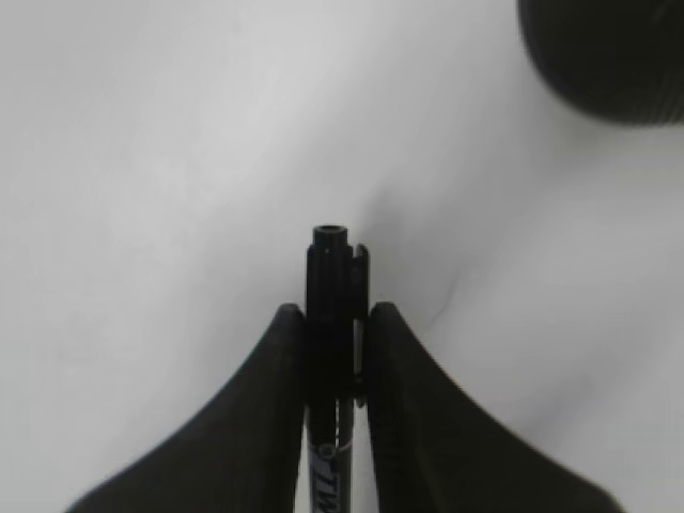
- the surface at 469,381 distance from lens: 167 mm.
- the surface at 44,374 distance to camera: 164 mm.
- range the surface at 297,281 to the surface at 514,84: 83 mm.
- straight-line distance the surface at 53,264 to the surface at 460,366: 127 mm.
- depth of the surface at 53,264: 156 mm.
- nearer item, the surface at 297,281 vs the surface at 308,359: The surface at 308,359.
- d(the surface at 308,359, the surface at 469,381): 76 mm.
